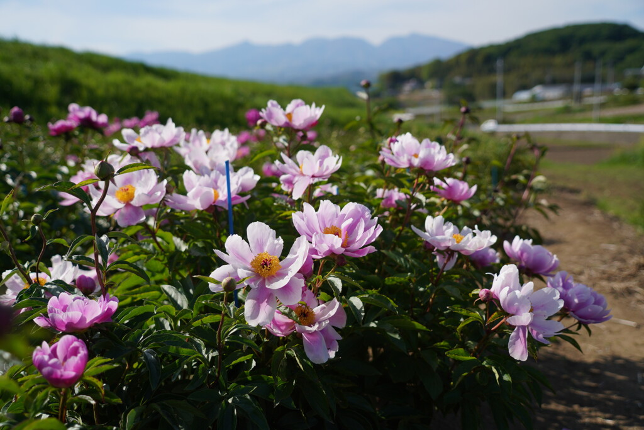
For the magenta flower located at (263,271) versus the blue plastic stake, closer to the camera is the magenta flower.
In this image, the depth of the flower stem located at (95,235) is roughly 82.5 cm.
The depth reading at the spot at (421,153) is 101.0 cm.
